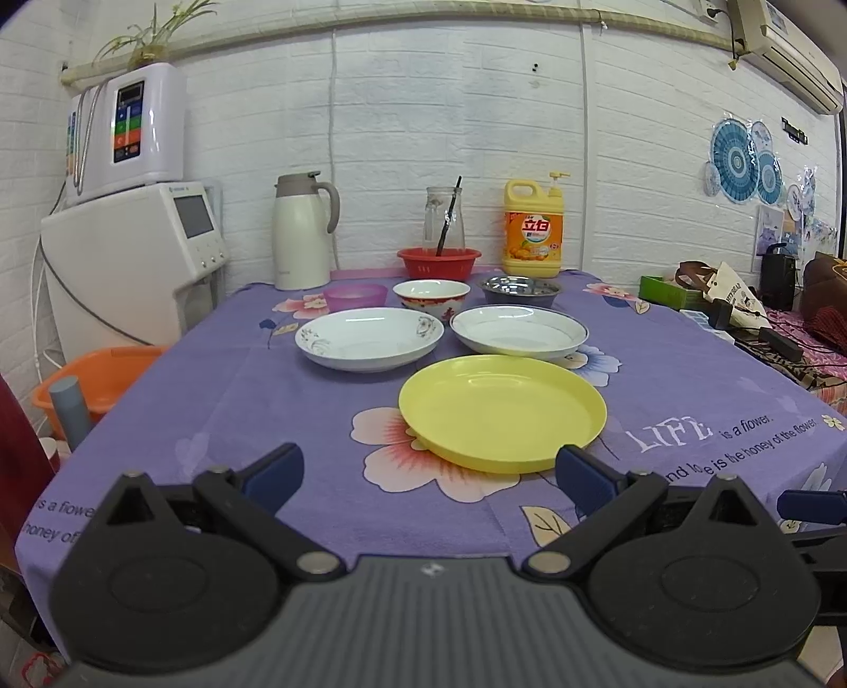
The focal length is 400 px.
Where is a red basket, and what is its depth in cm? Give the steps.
Location: (454, 263)
Edges: (404, 263), (472, 264)
Size in the image = sqrt((472 - 404)^2 + (264 - 263)^2) = 68 px
Physical size: about 14.6 cm
Distance = focal length * physical size / size in the image = 400 * 14.6 / 68 = 85.9 cm
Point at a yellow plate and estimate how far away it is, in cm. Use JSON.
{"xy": [495, 414], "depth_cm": 35.0}
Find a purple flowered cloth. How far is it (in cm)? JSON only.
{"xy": [695, 409], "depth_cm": 34.3}
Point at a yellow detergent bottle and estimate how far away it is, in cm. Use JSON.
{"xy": [533, 216], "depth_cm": 87.1}
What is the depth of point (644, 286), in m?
1.087
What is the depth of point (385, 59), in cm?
77.3
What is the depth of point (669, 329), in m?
0.574
